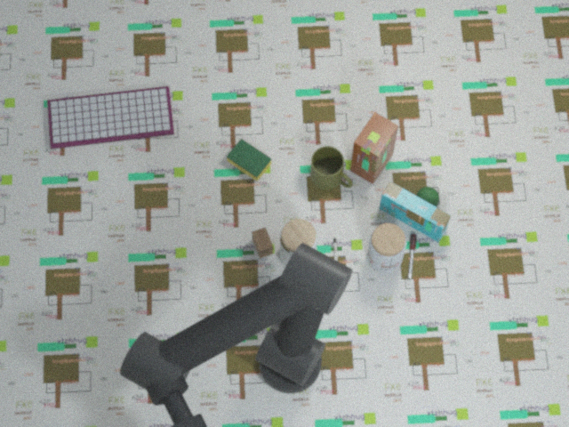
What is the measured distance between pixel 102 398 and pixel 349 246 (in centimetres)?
66.8

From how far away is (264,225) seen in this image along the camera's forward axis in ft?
9.766

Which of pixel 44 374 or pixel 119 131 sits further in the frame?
pixel 119 131

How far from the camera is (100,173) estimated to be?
119.12 inches

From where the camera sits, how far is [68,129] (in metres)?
3.055

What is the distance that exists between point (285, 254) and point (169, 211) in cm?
32.5

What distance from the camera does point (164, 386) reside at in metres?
2.600

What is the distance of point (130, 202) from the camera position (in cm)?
299.8

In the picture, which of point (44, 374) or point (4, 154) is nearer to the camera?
point (44, 374)

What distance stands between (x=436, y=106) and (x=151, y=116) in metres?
0.701

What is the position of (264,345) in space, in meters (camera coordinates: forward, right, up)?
(2.718, -0.043, -0.285)

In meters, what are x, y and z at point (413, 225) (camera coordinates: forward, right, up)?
(2.958, 0.304, -0.028)

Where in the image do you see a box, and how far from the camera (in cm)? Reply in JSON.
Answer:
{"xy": [414, 212], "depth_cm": 289.4}

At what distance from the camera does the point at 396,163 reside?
303.8 cm

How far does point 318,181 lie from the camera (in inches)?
117.35

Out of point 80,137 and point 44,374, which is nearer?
point 44,374

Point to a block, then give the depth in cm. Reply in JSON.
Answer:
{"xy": [262, 243], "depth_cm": 290.5}

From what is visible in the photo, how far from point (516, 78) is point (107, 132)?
102.1 centimetres

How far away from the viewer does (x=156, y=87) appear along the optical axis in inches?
121.97
